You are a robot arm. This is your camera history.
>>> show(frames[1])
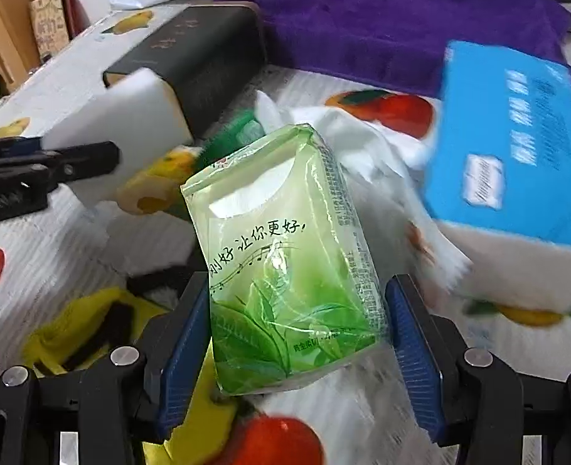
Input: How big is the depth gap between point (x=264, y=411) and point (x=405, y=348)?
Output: 6.7 centimeters
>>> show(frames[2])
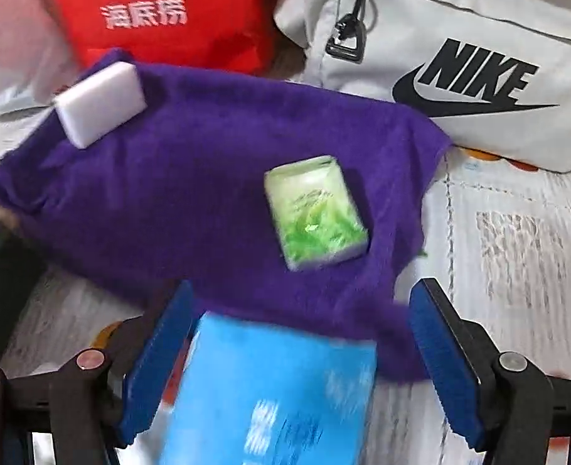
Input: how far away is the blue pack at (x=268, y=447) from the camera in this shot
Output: 14.8 centimeters
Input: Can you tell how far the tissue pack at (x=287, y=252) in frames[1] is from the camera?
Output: 11.0 centimeters
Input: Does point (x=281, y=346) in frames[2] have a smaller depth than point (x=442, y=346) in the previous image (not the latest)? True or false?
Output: false
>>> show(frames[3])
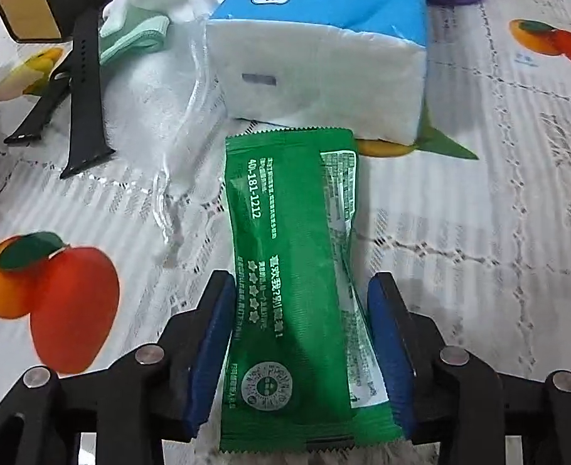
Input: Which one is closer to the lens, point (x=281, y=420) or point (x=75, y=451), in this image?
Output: point (x=75, y=451)
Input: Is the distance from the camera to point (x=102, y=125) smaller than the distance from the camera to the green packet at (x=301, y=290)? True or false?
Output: false
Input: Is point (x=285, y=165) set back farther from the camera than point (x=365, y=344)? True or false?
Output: true
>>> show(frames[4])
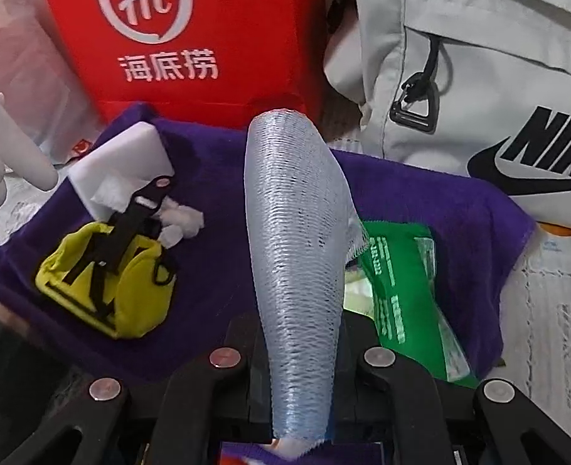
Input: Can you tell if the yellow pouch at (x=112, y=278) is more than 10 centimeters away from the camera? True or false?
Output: true
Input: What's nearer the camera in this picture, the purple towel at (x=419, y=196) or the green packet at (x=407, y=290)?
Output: the green packet
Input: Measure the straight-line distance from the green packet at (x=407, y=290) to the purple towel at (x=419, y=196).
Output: 8.1 centimeters
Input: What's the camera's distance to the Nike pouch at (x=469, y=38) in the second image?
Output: 24.1 centimeters
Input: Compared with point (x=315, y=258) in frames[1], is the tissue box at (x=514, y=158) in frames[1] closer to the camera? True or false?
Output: false
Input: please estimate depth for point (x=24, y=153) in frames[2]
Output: 29.6 centimeters
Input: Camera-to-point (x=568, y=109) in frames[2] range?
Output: 24.8 centimeters
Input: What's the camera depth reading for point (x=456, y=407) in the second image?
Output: 7.6 centimeters
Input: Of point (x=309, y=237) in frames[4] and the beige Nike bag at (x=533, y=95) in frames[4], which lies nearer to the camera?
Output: point (x=309, y=237) in frames[4]
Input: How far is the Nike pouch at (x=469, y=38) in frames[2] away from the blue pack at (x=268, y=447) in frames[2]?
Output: 29.3 centimeters
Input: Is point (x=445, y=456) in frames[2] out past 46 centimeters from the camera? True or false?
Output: false
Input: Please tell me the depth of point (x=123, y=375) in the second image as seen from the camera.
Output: 7.4 centimeters
